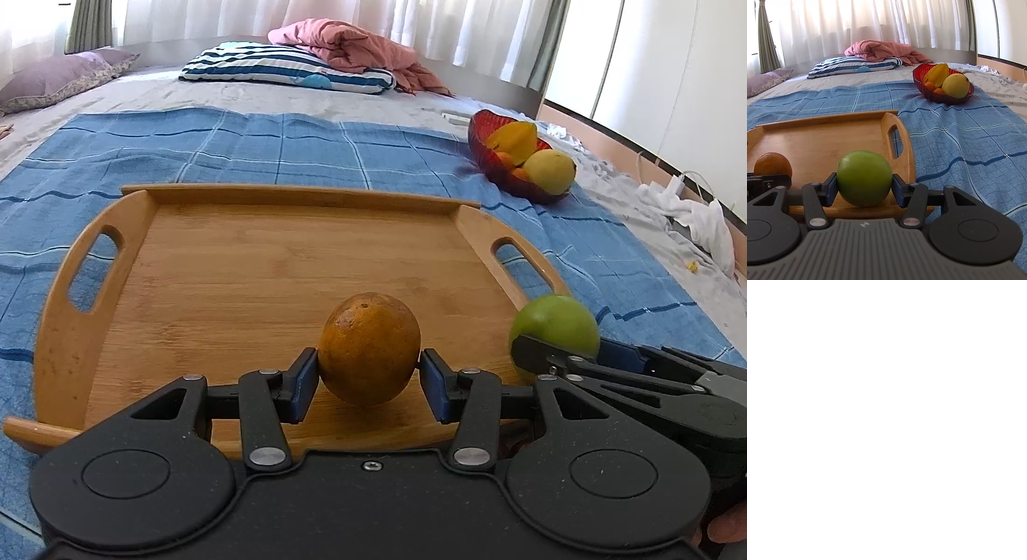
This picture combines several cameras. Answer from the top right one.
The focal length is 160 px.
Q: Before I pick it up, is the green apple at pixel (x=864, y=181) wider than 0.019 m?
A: Yes
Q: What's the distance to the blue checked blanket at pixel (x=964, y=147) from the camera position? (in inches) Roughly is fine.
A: The blue checked blanket at pixel (x=964, y=147) sits about 9 in away.
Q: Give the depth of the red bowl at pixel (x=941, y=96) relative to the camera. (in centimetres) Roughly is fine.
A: Estimated at 42 cm.
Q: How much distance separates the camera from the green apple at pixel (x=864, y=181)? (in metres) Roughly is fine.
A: Looks like 0.12 m.
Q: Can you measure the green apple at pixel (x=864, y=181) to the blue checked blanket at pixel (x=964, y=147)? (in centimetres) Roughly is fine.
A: Looks like 21 cm.
